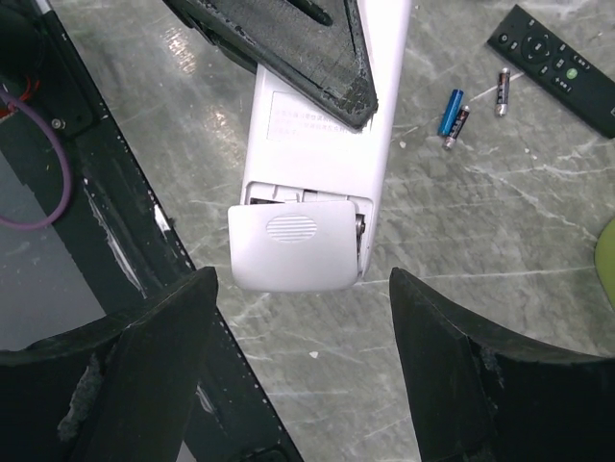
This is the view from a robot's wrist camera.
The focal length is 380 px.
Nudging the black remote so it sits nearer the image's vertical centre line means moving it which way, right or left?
left

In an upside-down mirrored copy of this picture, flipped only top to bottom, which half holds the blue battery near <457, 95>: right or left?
right

